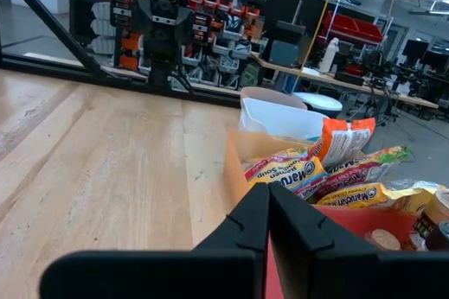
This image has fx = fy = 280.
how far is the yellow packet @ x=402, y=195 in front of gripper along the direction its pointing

roughly 18.9 centimetres

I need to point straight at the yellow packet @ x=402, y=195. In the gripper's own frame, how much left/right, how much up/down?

right 18.2 centimetres and down 11.7 centimetres

